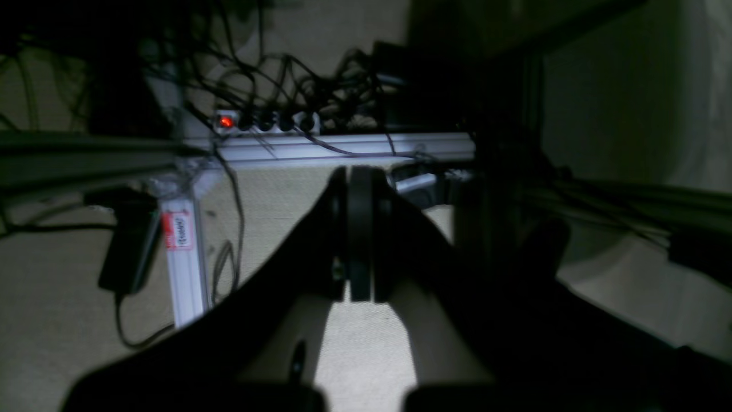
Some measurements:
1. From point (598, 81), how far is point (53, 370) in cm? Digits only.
79.5
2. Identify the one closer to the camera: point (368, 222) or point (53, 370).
point (368, 222)
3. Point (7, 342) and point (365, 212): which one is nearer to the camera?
point (365, 212)
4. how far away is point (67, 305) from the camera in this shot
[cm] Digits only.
40.7
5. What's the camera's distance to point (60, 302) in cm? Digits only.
40.6
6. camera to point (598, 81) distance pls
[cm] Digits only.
37.0
